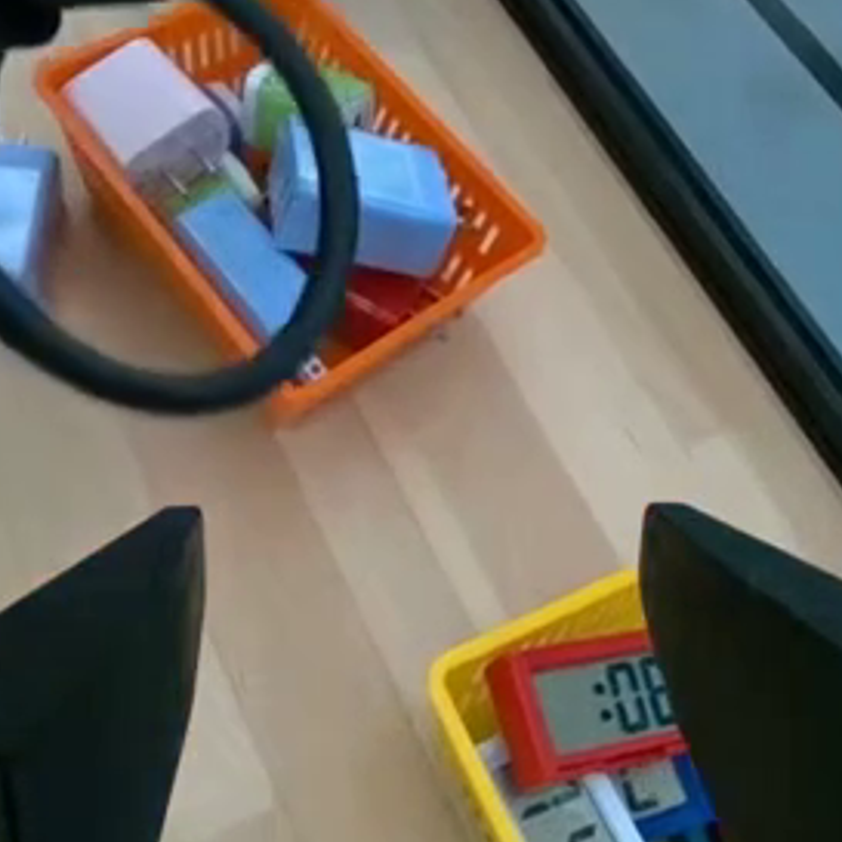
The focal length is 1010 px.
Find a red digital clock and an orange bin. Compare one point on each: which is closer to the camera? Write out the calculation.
Red digital clock: at (581, 692), depth ≈ 27.4 cm
Orange bin: at (501, 235), depth ≈ 34.8 cm
Depths: 27.4 < 34.8
Closer: red digital clock
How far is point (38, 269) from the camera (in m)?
0.35
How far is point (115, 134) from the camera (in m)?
0.33
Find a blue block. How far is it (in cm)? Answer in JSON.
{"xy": [402, 174], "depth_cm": 33.2}
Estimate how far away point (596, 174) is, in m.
0.44
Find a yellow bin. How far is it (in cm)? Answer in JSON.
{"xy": [596, 612], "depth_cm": 28.9}
